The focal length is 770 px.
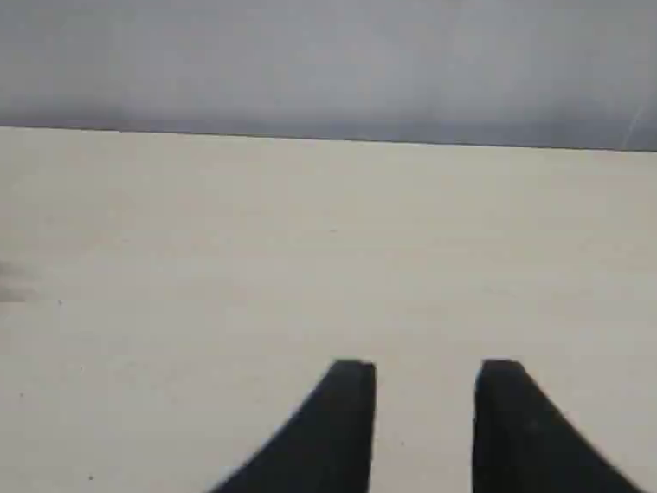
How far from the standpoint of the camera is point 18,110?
0.732 meters

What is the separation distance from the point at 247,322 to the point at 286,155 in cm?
24.2

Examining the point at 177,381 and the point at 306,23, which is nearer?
the point at 177,381

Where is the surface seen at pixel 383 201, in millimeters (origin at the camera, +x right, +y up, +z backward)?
(42, 34, -590)

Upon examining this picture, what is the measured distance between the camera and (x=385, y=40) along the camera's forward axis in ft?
2.193

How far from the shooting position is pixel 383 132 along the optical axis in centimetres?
71.7

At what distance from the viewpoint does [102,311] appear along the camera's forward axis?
466 mm

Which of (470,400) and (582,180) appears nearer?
(470,400)

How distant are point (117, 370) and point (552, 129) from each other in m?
0.455

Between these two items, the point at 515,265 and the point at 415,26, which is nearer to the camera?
the point at 515,265

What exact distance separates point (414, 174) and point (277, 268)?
0.591 ft

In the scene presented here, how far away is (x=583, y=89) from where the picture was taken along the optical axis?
26.56 inches

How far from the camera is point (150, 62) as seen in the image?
0.697m

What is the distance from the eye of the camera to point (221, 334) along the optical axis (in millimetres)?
445

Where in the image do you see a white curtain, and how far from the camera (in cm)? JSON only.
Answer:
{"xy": [377, 40], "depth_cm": 66.9}

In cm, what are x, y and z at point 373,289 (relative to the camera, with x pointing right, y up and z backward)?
(2.8, -2.7, -48.4)

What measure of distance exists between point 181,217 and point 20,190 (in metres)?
0.127

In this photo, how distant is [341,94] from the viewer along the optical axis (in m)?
0.699
